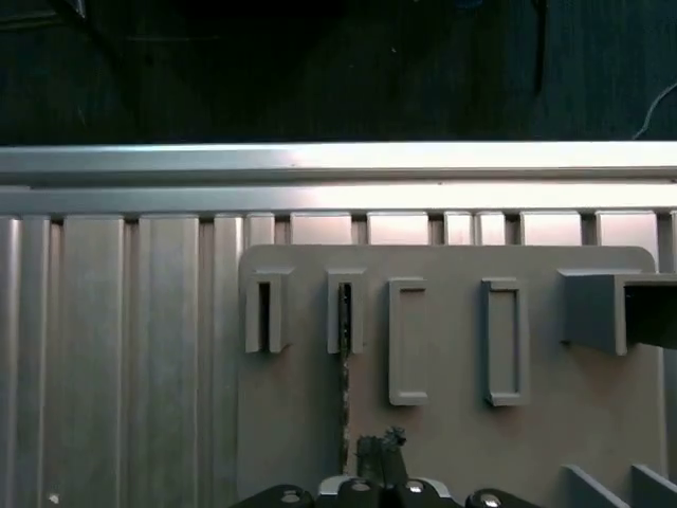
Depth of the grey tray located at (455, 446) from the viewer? 21 centimeters
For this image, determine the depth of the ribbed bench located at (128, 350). 21 centimeters
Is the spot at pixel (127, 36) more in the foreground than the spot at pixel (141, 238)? nope
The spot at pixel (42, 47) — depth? 106 centimeters
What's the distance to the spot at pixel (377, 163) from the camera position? 21 centimeters
